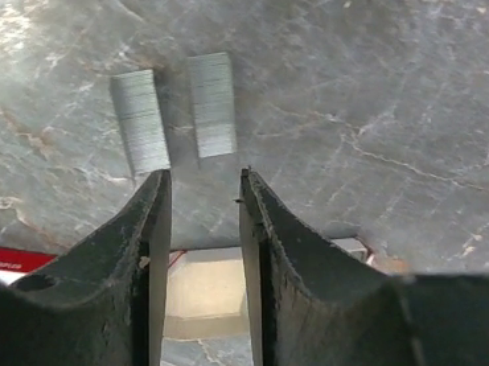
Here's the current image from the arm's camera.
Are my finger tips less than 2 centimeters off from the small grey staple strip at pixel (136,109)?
No
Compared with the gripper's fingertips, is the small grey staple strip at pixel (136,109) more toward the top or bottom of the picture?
Top
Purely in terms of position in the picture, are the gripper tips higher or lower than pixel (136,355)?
Higher
